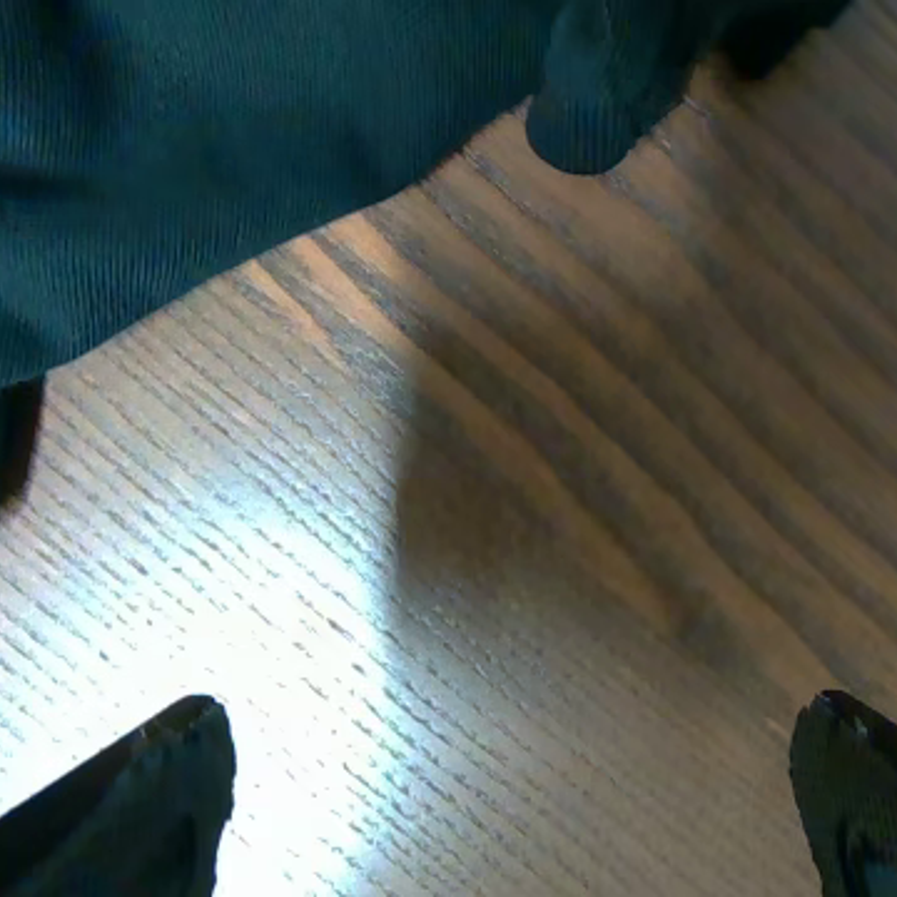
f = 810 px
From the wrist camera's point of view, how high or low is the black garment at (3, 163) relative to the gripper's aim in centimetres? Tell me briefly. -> Target offset 5.8 centimeters up.
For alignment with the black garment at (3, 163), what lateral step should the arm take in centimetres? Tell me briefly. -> It comes to 7.6 centimeters to the left.
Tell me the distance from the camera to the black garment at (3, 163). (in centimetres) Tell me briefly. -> Somewhere near 11.9 centimeters.
